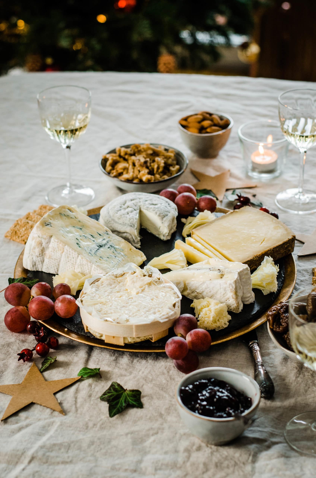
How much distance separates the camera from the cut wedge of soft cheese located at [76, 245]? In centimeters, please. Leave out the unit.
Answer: 82.5
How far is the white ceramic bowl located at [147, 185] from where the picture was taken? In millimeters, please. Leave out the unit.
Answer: 993
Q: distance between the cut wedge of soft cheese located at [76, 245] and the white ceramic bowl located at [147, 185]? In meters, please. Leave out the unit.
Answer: 0.206
